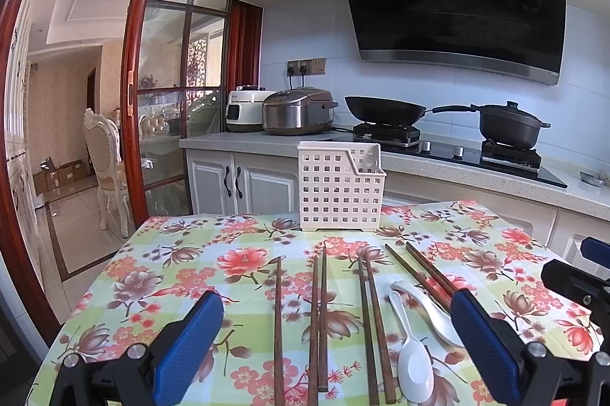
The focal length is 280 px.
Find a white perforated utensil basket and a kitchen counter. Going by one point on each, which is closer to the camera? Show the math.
White perforated utensil basket: at (341, 192), depth ≈ 45.4 cm
Kitchen counter: at (472, 172), depth ≈ 61.5 cm
Depths: 45.4 < 61.5
Answer: white perforated utensil basket
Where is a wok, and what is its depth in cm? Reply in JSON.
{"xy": [385, 110], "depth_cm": 86.3}
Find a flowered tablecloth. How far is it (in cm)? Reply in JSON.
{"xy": [205, 261], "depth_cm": 36.5}
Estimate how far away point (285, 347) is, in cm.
24.0
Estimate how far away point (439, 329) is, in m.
0.248
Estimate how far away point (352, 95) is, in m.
1.297
